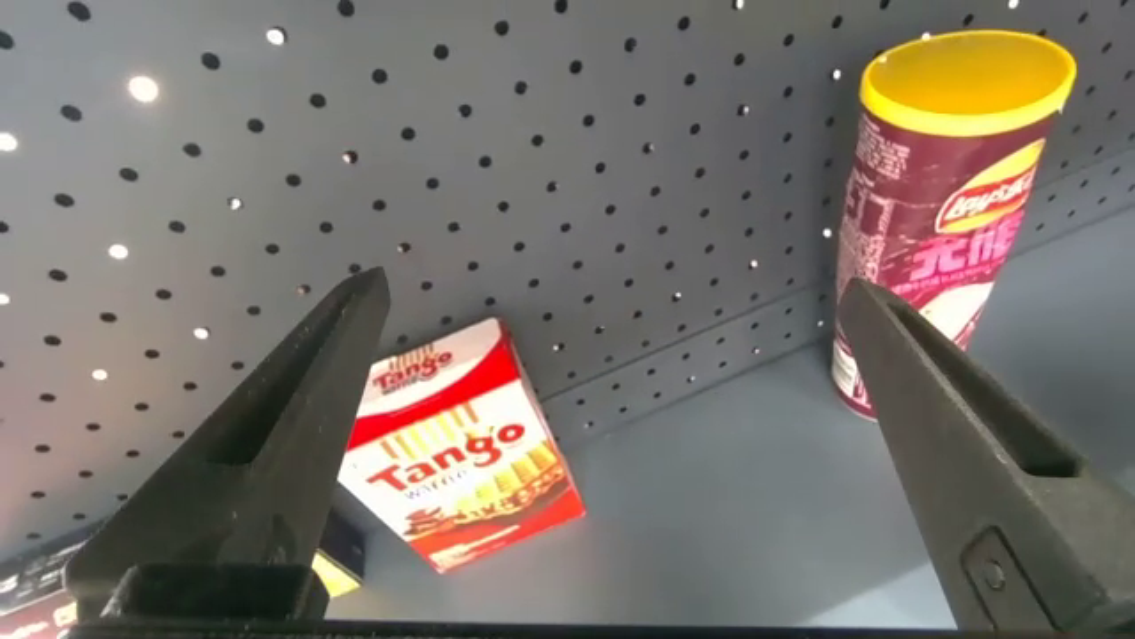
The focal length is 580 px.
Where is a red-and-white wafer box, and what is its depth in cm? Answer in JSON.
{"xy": [454, 467], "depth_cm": 29.5}
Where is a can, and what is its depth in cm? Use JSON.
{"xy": [963, 91], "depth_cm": 22.5}
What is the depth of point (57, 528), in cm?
30.7
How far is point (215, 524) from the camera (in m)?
0.070
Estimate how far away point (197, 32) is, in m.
0.198
